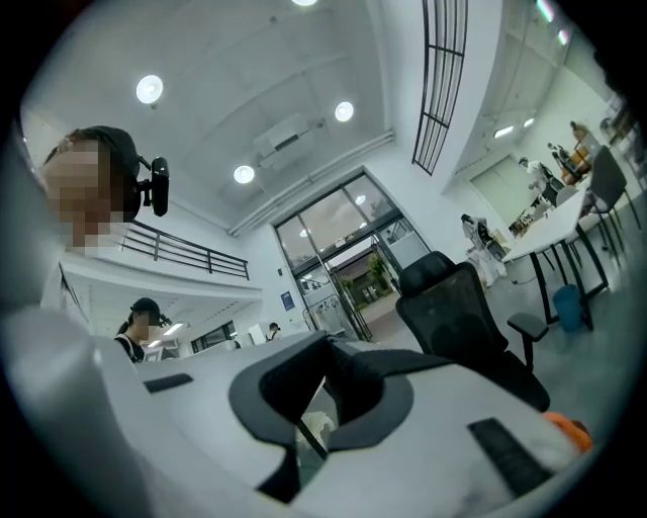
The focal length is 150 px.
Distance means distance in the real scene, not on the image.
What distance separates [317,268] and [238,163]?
3.98 m

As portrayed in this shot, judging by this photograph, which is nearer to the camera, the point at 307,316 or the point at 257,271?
the point at 307,316

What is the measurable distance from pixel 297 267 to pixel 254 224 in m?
2.05

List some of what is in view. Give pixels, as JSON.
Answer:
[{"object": "bag", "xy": [568, 432]}]

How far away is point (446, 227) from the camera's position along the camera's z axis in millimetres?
3057

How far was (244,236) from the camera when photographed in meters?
4.90

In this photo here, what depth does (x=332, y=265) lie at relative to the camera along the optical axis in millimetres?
4296

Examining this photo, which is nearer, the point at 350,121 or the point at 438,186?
the point at 438,186

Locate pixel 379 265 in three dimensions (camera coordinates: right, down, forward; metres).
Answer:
(1.674, 0.304, 4.438)

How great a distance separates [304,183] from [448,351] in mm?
4691

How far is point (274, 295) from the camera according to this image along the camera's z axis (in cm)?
401.9

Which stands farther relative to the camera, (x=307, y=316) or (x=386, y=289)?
(x=386, y=289)

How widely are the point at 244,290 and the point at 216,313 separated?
4.838ft

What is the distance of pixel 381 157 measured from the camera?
409.9 centimetres

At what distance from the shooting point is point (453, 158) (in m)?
2.31

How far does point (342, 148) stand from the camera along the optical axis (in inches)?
182.19

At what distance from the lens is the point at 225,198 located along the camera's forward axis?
181.80 inches

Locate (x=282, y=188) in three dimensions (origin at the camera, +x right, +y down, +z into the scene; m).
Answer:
(-1.411, -2.280, 4.879)
